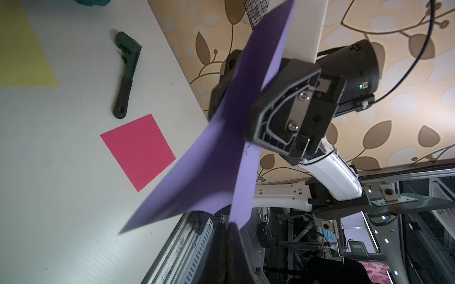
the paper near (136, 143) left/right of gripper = left
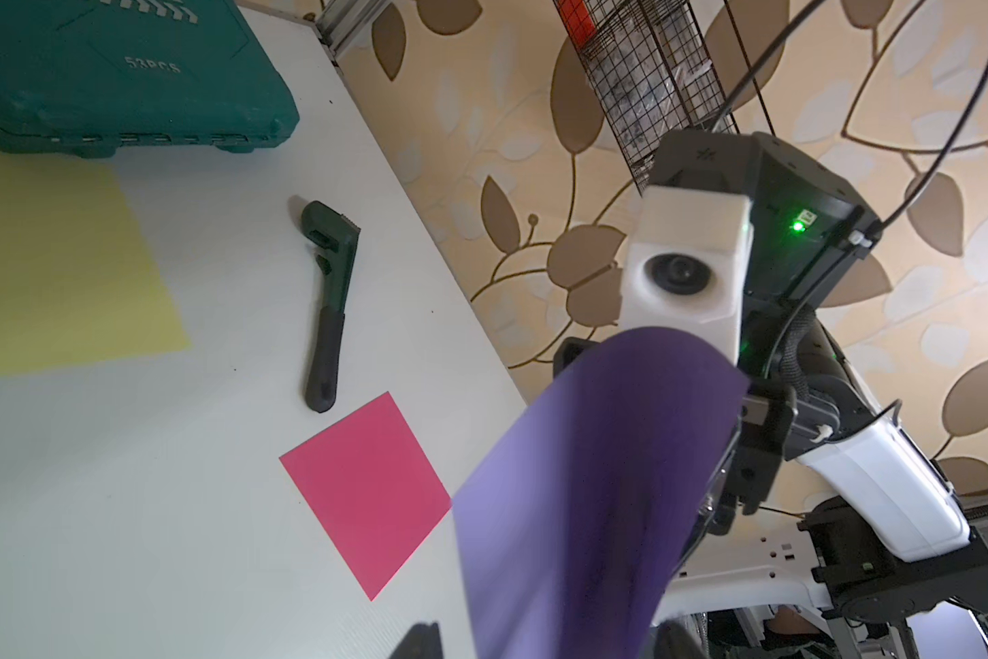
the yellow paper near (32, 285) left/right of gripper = left
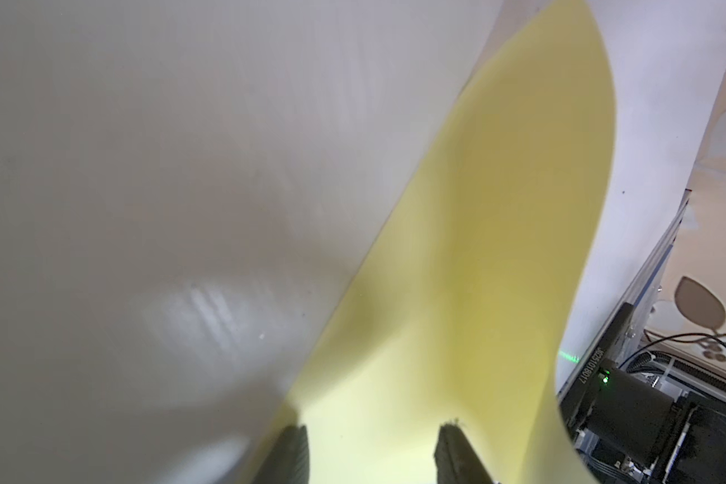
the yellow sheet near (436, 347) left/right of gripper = right
